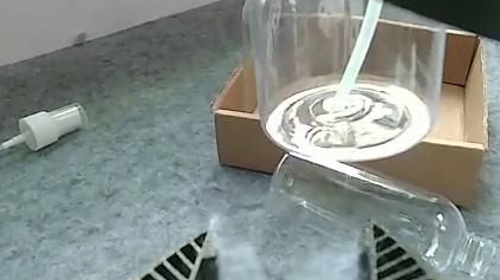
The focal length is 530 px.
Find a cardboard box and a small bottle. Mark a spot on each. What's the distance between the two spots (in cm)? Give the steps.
Cardboard box: at (443, 164), depth ≈ 28.9 cm
Small bottle: at (346, 196), depth ≈ 29.7 cm
Gap in the image plane ≈ 5.4 cm
Depth gap = 29.7 − 28.9 = 0.8 cm
Total distance = √(gap in the image plane² + depth gap²) = √(5.4² + 0.8²) = 5.5 cm
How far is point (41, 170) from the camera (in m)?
0.343
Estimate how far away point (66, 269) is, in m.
0.275
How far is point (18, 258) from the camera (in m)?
0.283
